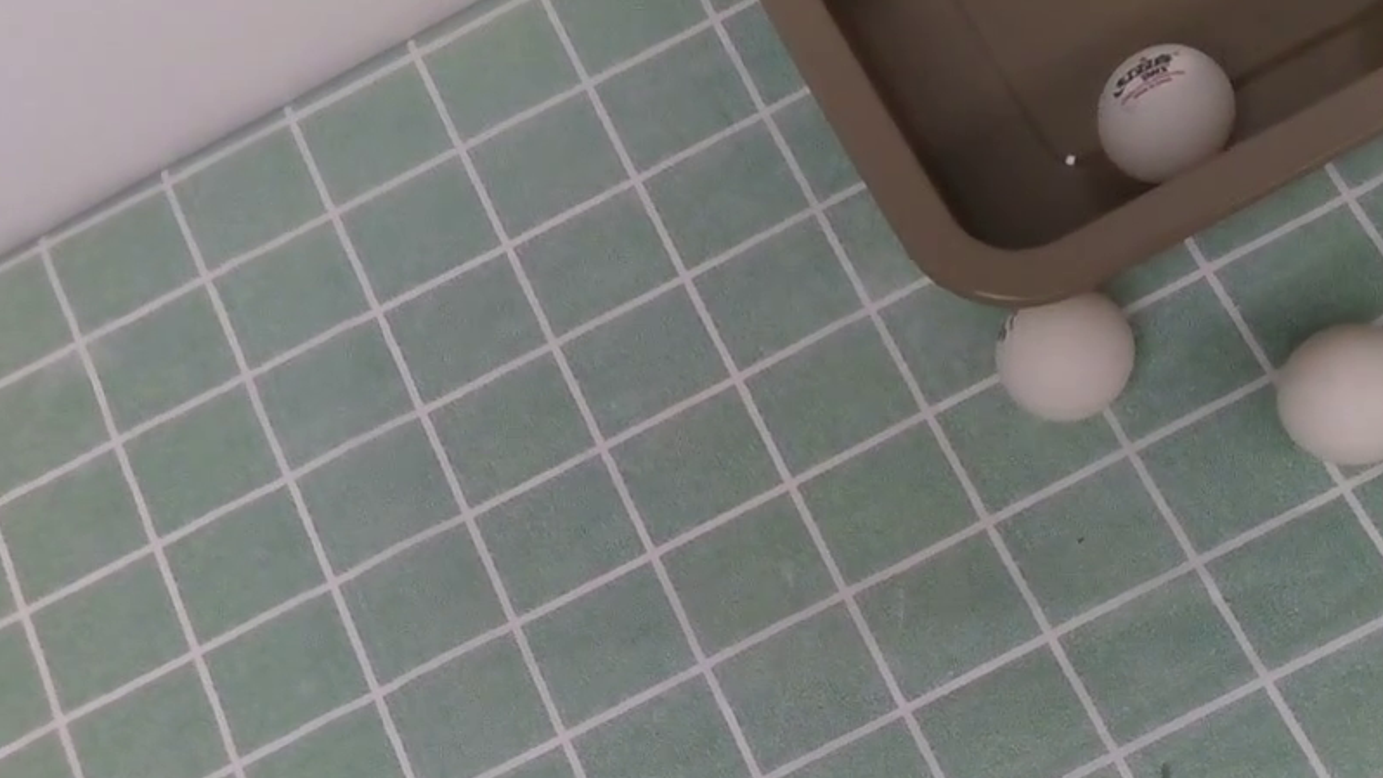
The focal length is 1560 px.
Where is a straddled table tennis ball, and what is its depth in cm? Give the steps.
Location: (1349, 380)
Edge pixels: (1353, 324), (1353, 465)
Span in pixels = 465 - 324 = 141 px
Actual span ~ 3.9 cm
Depth = focal length * actual span / span in pixels = 1560 * 3.9 / 141 = 43.1 cm
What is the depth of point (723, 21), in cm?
52.7
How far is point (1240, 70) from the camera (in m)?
0.493
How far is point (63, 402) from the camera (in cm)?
52.6
